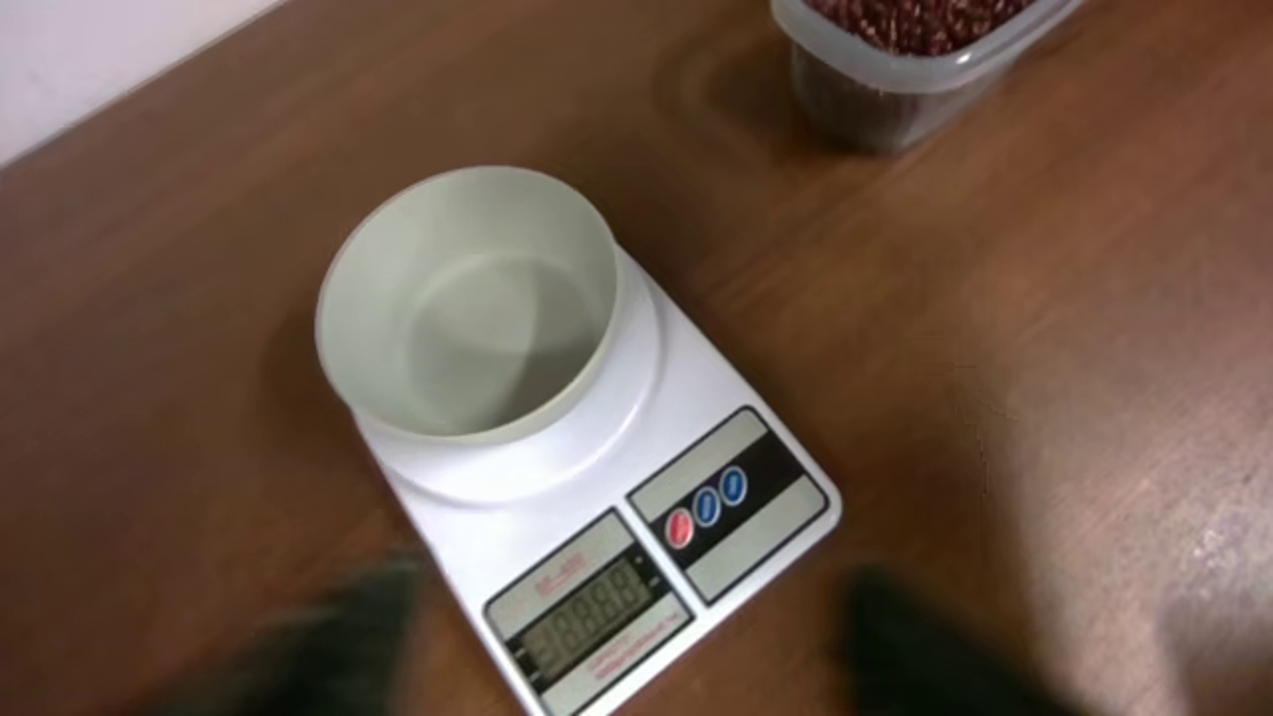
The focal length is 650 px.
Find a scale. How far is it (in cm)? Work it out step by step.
Location: (611, 524)
Edges: (367, 222), (708, 631)
Apparent size = sqrt((708 - 367)**2 + (631 - 222)**2) = 533 px
Physical size ~ 21.7 cm
Depth = focal length * physical size / apparent size = 650 * 21.7 / 533 = 26.5 cm
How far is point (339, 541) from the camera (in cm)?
30.2
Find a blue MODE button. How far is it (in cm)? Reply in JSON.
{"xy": [736, 478], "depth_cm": 27.4}
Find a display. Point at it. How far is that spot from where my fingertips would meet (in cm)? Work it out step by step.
Where the fingertips would meet: at (630, 587), depth ~ 9.5 cm
Display: at (611, 597), depth ~ 26.1 cm
Forward = object depth - fingertip depth = 26.1 - 9.5 = 16.6 cm
Right of the fingertips ~ -1.0 cm
Down from the fingertips ~ 6.3 cm
Total distance = sqrt(forward**2 + right**2 + down**2) = sqrt(16.6**2 + (-1.0)**2 + 6.3**2) = 17.8 cm
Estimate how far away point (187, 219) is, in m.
0.399
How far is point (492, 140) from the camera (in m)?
0.398
